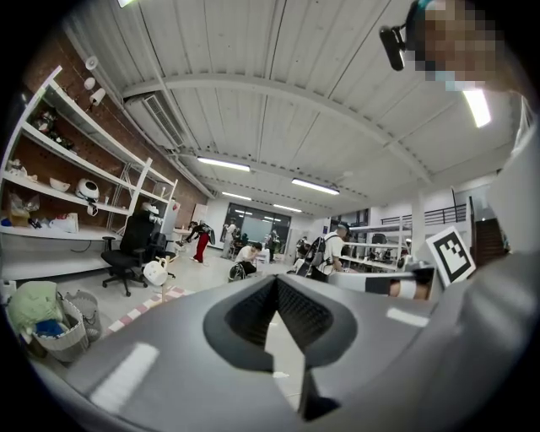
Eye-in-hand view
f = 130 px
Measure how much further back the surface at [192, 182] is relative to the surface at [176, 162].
1.50 m.
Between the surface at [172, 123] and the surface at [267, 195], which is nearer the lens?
The surface at [172, 123].
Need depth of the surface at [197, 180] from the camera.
3.83 m.
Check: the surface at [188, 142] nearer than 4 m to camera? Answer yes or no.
Yes.
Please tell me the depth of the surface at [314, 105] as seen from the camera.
1.12 m.
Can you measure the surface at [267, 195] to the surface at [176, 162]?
3.33 m.
